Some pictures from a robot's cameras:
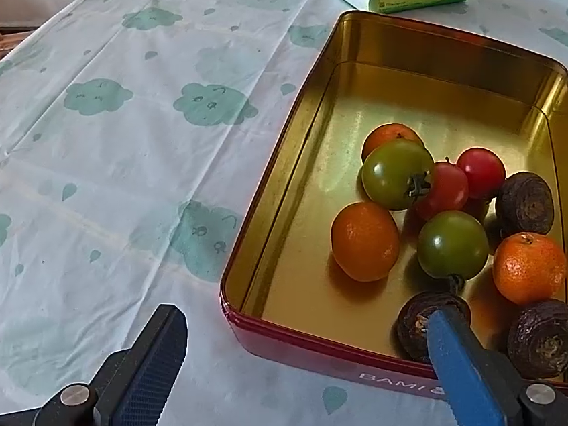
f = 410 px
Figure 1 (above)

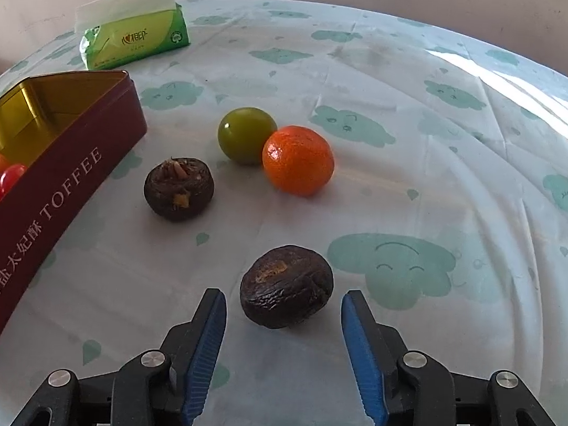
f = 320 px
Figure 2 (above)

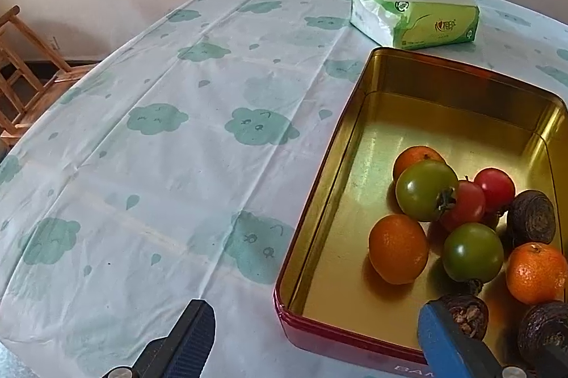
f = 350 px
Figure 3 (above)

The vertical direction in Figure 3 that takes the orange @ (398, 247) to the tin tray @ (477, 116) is up.
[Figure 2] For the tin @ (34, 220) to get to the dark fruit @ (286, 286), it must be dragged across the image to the right.
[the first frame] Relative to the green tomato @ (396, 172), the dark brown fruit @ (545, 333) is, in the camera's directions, 7.0 centimetres to the right, 7.5 centimetres down and 2.8 centimetres back.
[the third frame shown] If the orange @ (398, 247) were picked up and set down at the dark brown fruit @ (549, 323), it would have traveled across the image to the right.
